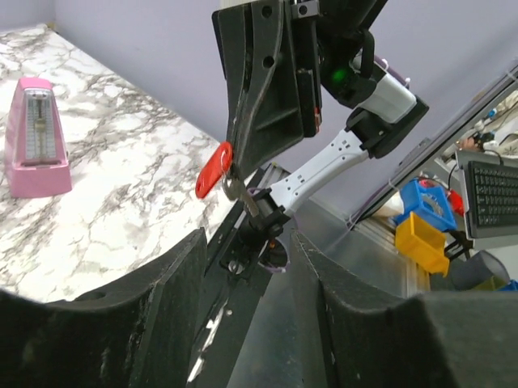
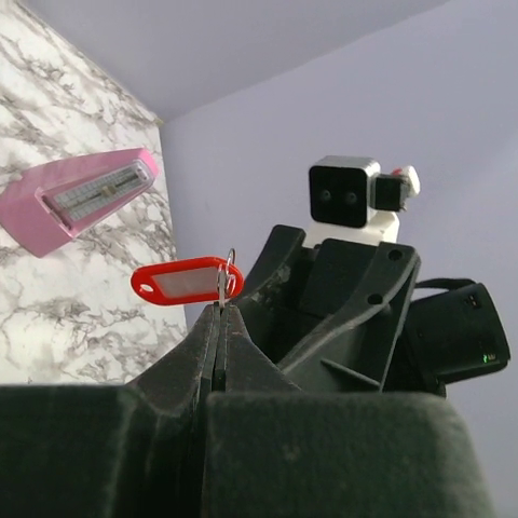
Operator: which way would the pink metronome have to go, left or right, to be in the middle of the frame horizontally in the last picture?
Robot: right
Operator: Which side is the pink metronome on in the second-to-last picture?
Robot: left
